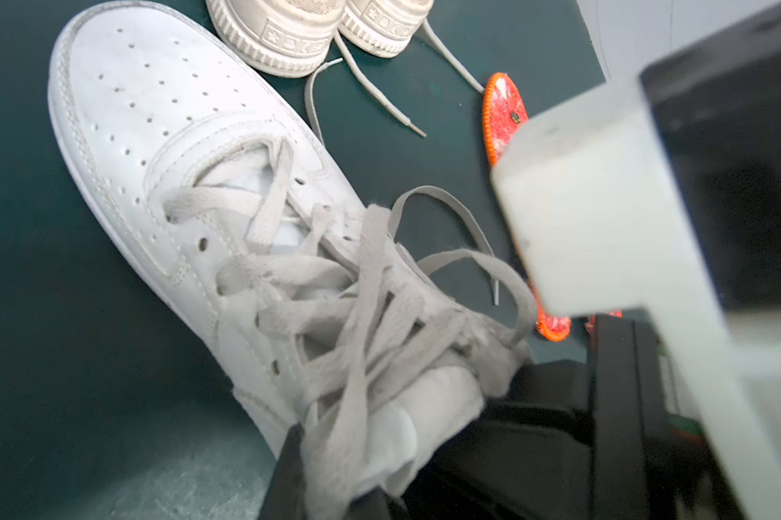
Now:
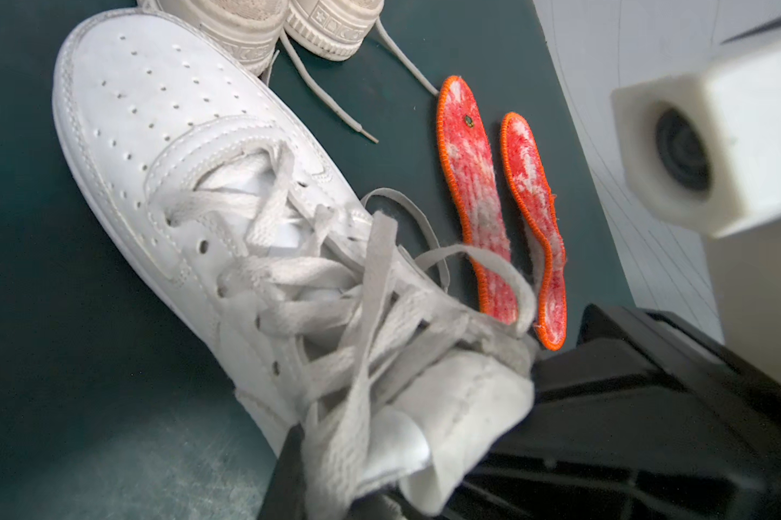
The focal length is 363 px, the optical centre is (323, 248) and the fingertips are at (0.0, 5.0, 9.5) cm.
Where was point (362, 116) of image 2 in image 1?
[411, 111]
